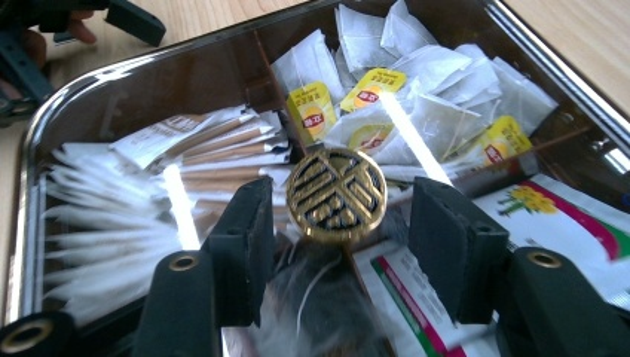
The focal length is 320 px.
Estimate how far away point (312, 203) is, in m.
0.106
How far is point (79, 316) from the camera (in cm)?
12.3
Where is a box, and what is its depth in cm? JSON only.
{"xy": [89, 82], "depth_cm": 17.0}
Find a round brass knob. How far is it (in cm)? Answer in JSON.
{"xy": [336, 195], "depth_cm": 10.6}
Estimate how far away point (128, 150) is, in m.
0.176
